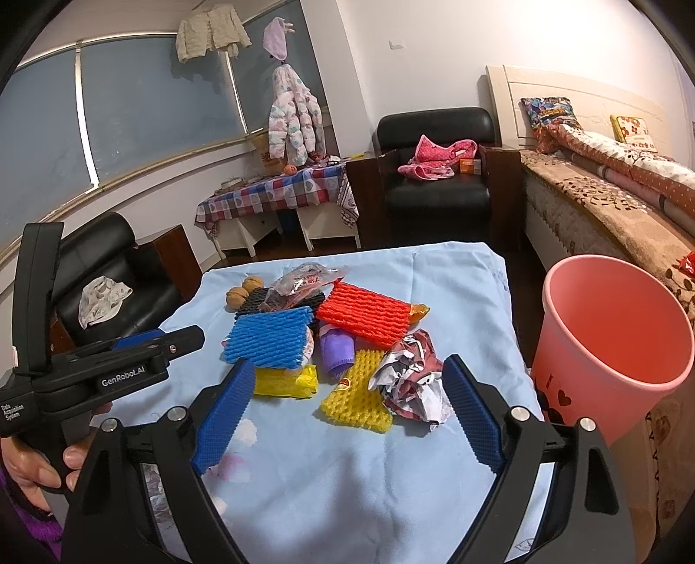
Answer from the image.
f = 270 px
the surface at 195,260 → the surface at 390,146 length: 1.40 m
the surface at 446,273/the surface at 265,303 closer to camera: the surface at 265,303
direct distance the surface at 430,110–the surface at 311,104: 0.83 m
